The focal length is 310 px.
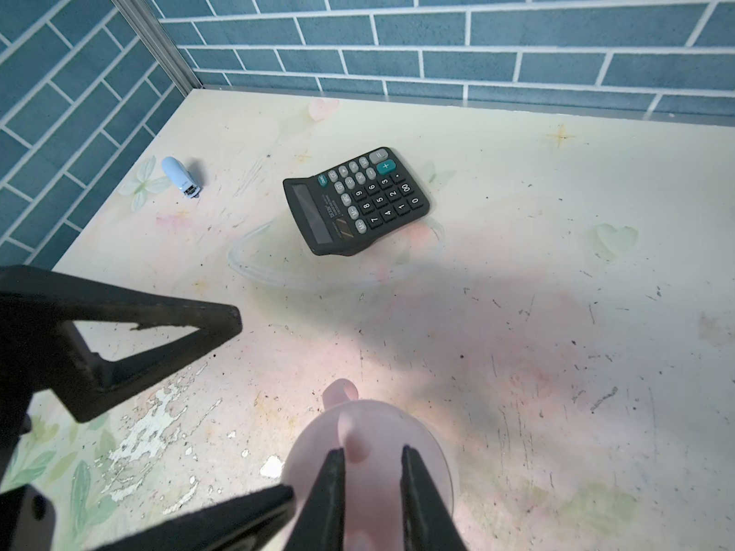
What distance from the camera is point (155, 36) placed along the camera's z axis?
56.1 cm

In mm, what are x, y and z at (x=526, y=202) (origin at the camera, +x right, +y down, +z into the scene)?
(176, -75, 345)

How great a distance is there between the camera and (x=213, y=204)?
1.496 feet

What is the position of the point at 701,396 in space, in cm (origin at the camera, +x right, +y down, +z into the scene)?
(25.5, 8.6, 23.4)

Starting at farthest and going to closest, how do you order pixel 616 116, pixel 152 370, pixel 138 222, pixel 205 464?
pixel 138 222, pixel 616 116, pixel 205 464, pixel 152 370

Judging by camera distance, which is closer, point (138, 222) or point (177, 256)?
point (177, 256)

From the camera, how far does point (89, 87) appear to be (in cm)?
51.2

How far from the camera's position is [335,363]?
310mm

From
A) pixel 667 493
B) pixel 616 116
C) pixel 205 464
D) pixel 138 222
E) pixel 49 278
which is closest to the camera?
pixel 49 278

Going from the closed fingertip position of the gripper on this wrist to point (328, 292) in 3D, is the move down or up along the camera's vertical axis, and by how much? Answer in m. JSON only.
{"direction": "up", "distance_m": 0.035}

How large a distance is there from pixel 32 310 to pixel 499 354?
0.978 feet

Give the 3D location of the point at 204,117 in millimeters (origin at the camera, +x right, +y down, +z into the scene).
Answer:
(-293, -264, 563)

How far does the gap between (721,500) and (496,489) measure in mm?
145

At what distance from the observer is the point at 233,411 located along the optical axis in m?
0.31

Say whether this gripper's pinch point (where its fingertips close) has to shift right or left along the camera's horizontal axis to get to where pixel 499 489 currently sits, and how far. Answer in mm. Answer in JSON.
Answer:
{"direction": "right", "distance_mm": 102}

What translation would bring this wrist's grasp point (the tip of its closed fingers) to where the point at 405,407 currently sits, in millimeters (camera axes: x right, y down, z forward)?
(34, 58, 184)

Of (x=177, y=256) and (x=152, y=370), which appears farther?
(x=177, y=256)

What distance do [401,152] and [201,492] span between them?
420 millimetres

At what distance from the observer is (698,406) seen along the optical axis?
0.23 m

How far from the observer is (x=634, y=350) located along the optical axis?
25.8 cm

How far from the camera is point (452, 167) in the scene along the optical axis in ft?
1.28

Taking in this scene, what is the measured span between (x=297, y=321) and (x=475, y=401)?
0.19 m

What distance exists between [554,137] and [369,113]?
0.25 m

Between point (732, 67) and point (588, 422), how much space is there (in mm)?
354

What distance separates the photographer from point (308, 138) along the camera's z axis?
1.559 feet

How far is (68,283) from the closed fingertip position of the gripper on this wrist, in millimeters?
124

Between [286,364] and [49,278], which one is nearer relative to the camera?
[49,278]
